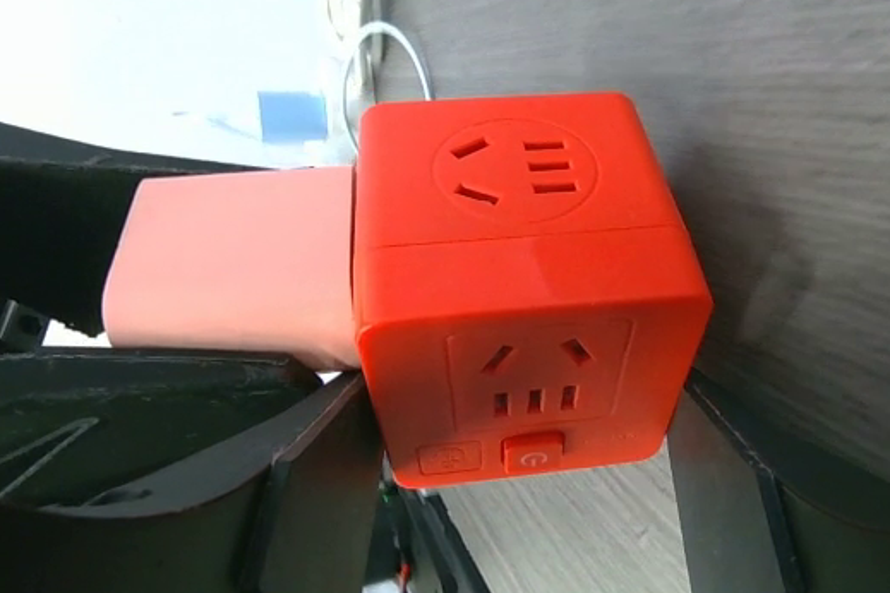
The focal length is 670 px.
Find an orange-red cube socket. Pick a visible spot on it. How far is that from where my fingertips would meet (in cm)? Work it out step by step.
Where the fingertips would meet: at (530, 384), depth ≈ 14.9 cm
Orange-red cube socket: at (534, 304), depth ≈ 10.4 cm
Forward = object depth - fingertip depth = 10.4 - 14.9 = -4.5 cm
Right of the fingertips ≈ 0.1 cm
Down from the fingertips ≈ -1.8 cm
Straight-line distance = √(forward² + right² + down²) = √((-4.5)² + 0.1² + (-1.8)²) = 4.8 cm
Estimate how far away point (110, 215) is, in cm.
14.4
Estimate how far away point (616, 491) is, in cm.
19.5
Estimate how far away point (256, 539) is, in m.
0.081
